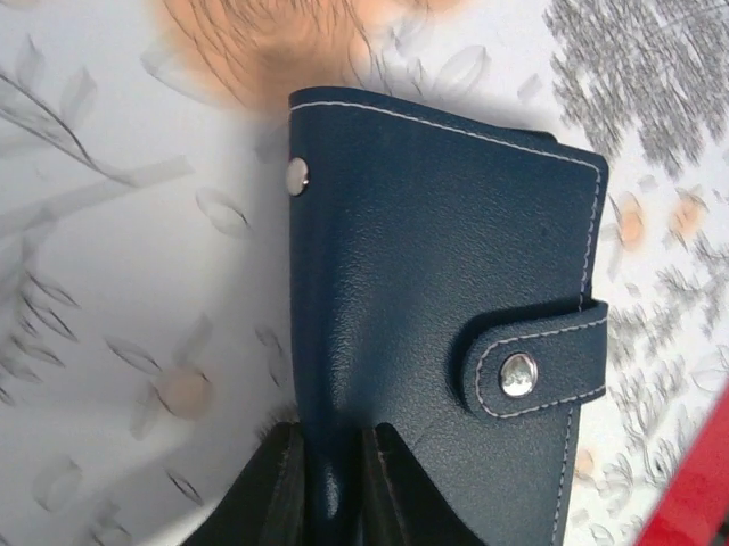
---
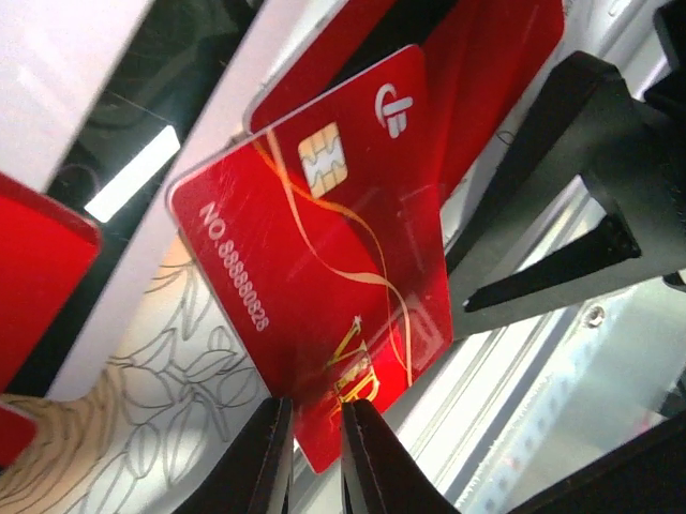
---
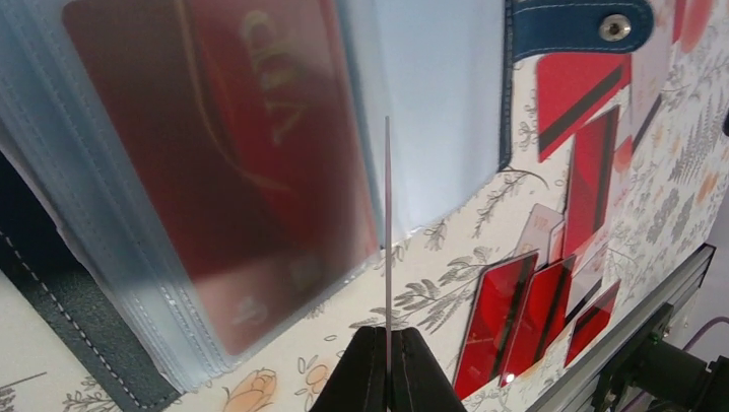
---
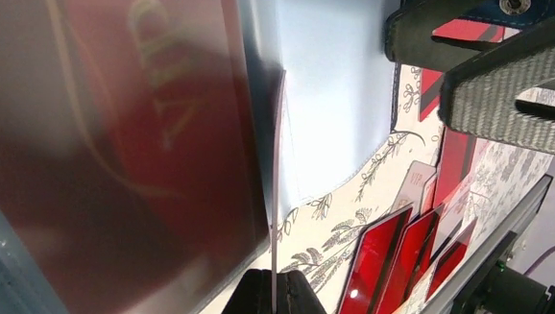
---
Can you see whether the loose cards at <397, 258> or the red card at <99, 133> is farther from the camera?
loose cards
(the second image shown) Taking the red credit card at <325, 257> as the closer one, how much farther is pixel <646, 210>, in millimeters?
33
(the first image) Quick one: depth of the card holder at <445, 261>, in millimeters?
99
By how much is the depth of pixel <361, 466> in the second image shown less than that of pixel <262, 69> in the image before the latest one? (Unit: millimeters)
28
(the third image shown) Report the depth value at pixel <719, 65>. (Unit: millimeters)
367
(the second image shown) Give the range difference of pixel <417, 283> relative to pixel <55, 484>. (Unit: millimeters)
45
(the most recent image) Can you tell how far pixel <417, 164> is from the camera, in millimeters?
226
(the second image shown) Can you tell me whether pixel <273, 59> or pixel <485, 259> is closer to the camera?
pixel <273, 59>
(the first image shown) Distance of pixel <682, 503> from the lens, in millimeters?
175
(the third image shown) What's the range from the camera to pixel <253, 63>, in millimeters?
92
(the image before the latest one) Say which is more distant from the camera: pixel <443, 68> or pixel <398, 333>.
pixel <443, 68>
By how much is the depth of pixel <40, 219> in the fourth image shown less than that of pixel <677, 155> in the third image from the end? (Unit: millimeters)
46
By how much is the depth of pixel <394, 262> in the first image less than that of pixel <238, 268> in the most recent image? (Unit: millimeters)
25
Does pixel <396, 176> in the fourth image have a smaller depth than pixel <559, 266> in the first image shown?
nope
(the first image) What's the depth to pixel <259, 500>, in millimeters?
62
